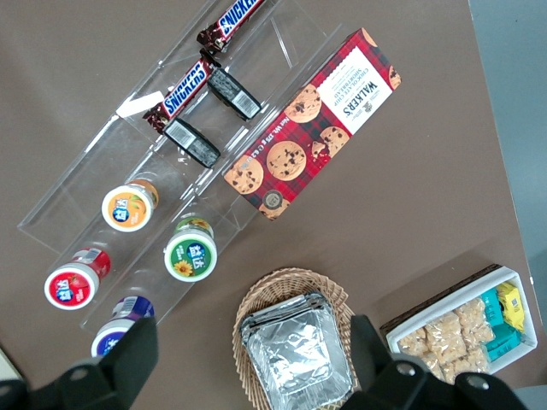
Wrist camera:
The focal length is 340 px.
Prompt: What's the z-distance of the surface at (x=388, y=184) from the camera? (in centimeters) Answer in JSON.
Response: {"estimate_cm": 61}

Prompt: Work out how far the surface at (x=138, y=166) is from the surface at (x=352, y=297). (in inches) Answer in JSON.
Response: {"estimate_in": 18}

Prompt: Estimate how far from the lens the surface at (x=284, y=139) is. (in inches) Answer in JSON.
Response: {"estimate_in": 15}

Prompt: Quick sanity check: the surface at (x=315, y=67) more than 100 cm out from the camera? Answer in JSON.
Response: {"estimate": false}

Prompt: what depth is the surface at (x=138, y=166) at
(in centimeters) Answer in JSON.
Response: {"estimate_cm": 53}

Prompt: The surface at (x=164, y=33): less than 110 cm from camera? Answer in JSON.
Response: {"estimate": true}

